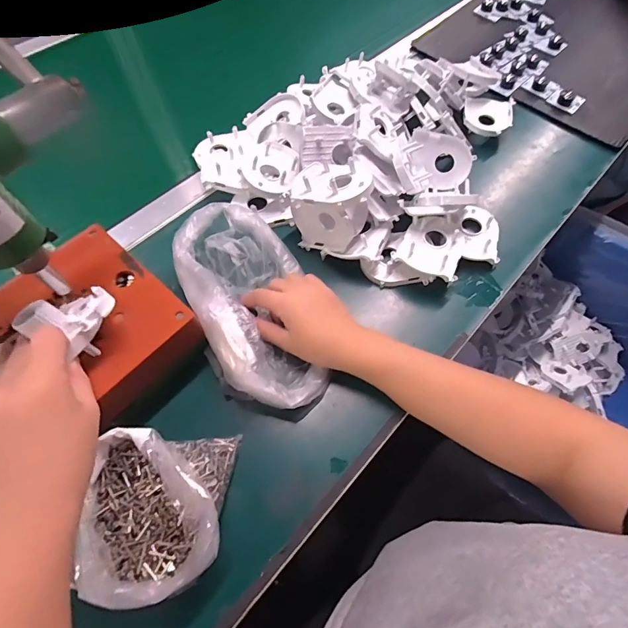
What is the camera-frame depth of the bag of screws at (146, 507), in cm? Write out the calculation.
Edges: (144, 427), (144, 608)
Actual span parallel to the image plane ≈ 14.1 cm
Span in pixels = 608 - 427 = 181 px
Focal length ≈ 400 px
Distance = focal length · actual span / span in pixels = 400 · 14.1 / 181 = 31.2 cm
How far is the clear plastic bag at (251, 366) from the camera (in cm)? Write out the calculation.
Edges: (206, 205), (298, 408)
Actual span parallel to the image plane ≈ 22.4 cm
Span in pixels = √((298 - 206)² + (408 - 205)²) = 223 px
Distance = focal length · actual span / span in pixels = 400 · 22.4 / 223 = 40.2 cm
